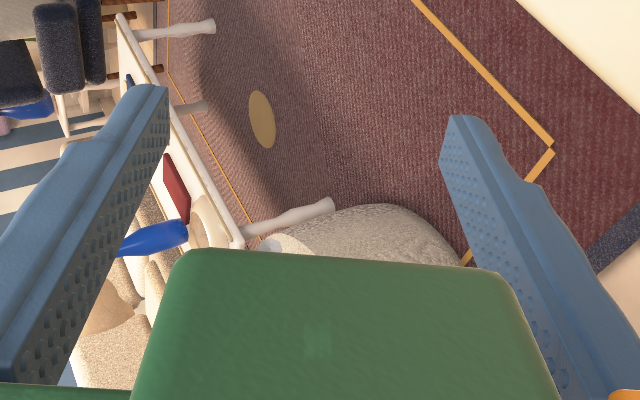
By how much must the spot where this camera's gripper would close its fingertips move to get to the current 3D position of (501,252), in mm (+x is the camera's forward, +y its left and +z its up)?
(-50, -41, -33)

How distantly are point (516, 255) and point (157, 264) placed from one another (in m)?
3.092

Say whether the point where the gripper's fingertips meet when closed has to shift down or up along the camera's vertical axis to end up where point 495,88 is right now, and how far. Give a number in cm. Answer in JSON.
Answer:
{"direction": "up", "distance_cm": 23.9}

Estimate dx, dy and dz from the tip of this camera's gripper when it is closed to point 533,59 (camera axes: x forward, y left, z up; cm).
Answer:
(105.1, -46.4, 28.1)

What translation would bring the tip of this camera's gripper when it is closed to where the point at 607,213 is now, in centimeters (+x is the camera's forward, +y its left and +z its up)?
(99.9, -59.7, -5.0)

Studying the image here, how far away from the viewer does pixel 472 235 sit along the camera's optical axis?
136 millimetres

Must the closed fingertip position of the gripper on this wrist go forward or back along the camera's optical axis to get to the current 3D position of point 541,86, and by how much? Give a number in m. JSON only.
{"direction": "forward", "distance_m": 1.052}

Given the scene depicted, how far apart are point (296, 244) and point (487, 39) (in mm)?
728

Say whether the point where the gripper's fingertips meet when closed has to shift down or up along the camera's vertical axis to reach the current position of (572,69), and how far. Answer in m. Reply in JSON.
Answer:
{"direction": "up", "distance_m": 0.243}

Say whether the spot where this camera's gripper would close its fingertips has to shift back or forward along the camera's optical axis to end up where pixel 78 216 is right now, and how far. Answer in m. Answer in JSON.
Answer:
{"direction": "back", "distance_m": 0.062}

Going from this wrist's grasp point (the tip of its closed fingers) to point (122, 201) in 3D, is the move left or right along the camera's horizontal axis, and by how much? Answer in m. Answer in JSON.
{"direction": "left", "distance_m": 0.039}

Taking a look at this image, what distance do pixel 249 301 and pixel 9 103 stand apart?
364.6cm

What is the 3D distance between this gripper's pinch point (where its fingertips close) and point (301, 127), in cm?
206.2

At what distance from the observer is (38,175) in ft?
15.142

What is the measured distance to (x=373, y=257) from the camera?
1520 millimetres

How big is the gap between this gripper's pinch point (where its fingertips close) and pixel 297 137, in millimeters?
2110

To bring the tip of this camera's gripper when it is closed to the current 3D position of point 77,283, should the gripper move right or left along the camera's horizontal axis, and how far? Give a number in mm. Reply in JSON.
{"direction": "left", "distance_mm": 39}

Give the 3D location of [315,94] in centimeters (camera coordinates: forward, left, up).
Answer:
(205.0, 1.6, 38.3)

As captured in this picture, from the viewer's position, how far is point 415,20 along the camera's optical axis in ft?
4.918

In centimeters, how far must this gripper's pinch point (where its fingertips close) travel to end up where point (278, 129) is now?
225.0
